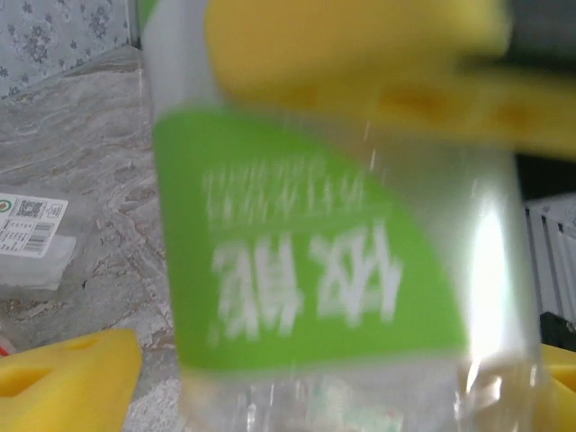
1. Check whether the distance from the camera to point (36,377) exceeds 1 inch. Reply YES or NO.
YES
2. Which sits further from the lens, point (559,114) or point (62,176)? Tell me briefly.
Point (62,176) is more distant.
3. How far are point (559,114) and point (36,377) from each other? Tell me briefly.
Straight line: 3.8 inches.
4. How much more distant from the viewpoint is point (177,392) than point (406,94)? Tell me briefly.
by 9.6 inches
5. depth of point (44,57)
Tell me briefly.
It's 19.5 inches away.
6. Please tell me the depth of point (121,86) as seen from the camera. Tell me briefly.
About 20.4 inches.
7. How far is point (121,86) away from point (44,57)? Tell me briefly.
Close to 4.2 inches.
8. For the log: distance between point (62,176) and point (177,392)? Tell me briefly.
Somewhere around 10.6 inches.
